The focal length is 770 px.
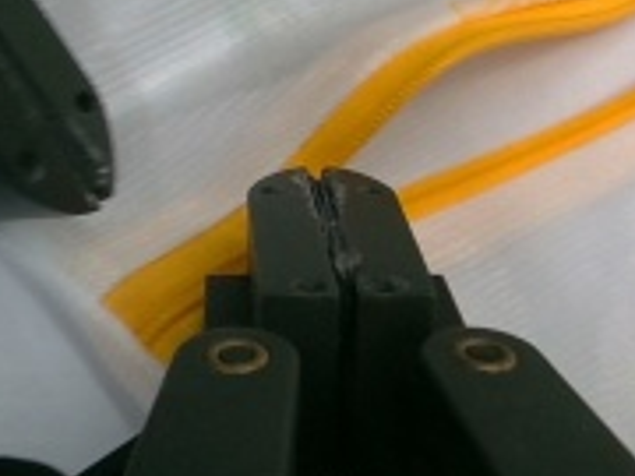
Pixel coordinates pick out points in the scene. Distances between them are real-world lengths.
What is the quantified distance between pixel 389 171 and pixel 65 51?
0.055 meters

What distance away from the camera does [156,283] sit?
9.1 cm

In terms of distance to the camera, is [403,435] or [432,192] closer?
[403,435]

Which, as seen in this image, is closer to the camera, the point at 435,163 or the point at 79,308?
the point at 79,308

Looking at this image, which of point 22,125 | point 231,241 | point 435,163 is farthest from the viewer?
point 435,163

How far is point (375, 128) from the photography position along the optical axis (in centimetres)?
12.2

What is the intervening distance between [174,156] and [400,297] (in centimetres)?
4.8

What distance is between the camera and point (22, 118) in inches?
2.98

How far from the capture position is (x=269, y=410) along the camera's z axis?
6.2 cm

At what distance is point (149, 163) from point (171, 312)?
0.087 ft

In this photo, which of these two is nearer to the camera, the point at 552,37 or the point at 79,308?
the point at 79,308

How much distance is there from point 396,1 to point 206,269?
62mm

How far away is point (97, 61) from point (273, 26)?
0.094 ft

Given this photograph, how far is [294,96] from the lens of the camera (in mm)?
118

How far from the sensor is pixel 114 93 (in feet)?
0.356

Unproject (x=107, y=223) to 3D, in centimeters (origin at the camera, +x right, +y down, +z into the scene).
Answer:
(-2.8, -0.2, 10.0)

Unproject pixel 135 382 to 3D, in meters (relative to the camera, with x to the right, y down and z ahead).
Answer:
(-0.021, 0.016, 0.087)

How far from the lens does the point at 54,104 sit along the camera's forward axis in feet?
0.258

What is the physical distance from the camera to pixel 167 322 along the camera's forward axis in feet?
0.296

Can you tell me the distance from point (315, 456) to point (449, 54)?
0.245 feet

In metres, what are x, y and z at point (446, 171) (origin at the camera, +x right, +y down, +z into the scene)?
(0.020, -0.011, 0.124)

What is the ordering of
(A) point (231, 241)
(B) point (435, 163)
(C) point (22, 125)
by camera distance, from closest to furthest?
(C) point (22, 125) → (A) point (231, 241) → (B) point (435, 163)

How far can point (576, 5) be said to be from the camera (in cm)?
14.1
